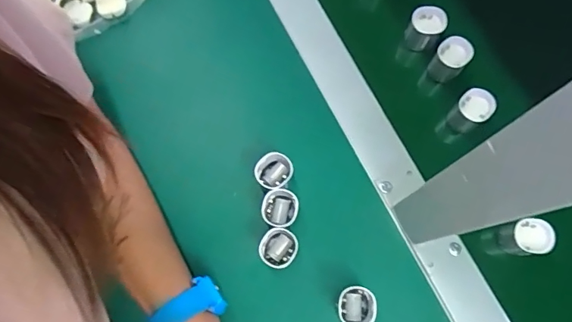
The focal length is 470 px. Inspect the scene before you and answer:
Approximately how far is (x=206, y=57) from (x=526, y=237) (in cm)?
32.5

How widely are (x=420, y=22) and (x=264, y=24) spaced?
0.149 meters

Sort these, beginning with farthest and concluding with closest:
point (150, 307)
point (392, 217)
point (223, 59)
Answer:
point (223, 59), point (392, 217), point (150, 307)

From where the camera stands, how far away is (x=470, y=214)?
0.251m

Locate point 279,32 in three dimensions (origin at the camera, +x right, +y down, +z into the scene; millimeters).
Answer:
(-7, -125, 453)

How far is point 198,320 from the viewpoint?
0.340 meters

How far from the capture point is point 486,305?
1.259 feet

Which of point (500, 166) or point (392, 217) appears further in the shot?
point (392, 217)

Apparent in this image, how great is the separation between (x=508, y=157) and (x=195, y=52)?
33.2 cm

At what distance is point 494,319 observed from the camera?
1.249 feet

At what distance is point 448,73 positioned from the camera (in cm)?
42.5

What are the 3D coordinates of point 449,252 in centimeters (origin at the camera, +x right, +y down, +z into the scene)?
(13.7, 7.7, 39.4)

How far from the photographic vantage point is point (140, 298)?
34.6 cm

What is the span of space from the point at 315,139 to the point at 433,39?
5.78 inches

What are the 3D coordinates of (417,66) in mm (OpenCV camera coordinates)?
(136, -98, 482)

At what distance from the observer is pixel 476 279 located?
390mm

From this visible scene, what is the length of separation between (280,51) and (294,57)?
0.015m

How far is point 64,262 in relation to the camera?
244mm

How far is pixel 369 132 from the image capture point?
16.85 inches

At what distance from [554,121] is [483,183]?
2.70 inches

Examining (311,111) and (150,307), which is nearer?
(150,307)

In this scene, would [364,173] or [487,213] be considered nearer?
[487,213]

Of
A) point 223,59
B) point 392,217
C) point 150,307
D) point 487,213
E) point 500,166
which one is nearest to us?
point 500,166
